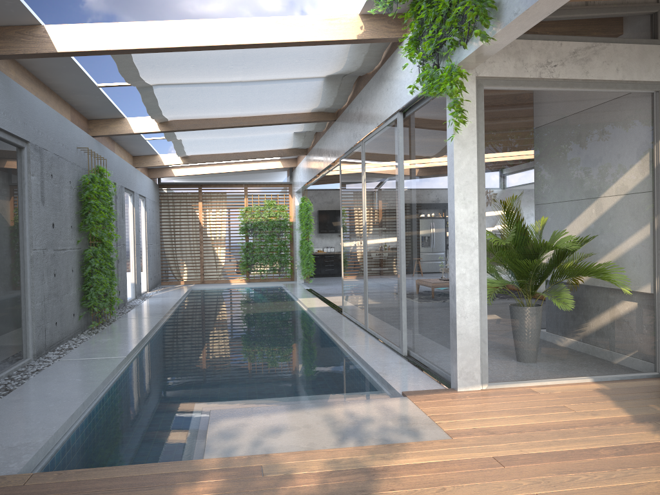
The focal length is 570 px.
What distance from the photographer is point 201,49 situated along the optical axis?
5.81 m

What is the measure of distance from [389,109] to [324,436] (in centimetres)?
413

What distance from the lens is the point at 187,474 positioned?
3225 millimetres

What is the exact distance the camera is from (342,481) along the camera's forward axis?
309 centimetres

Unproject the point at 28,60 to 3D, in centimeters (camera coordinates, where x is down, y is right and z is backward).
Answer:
(-209, -339, -641)

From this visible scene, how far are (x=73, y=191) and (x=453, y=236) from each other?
5.80m

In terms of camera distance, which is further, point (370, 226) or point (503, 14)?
point (370, 226)

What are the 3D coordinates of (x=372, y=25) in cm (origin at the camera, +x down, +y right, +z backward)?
(-232, 45, -598)

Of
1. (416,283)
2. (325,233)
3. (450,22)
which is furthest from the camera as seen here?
(325,233)

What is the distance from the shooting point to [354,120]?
8.60m

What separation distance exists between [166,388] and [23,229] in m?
2.62

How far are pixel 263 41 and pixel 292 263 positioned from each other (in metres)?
12.7

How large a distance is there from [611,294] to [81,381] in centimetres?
500

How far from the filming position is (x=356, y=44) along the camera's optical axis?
21.6ft

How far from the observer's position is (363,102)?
8021 mm

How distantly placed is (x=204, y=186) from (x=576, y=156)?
14068 mm

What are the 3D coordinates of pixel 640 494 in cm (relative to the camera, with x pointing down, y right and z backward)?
(124, 156, -287)

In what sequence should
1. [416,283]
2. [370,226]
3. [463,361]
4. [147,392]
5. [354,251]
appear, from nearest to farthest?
[463,361] → [147,392] → [416,283] → [370,226] → [354,251]

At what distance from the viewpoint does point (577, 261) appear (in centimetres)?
505

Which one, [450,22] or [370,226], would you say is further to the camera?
[370,226]

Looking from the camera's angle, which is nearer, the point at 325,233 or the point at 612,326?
the point at 612,326

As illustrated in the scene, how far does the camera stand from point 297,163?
54.5ft

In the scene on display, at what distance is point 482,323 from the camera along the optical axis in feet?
16.0
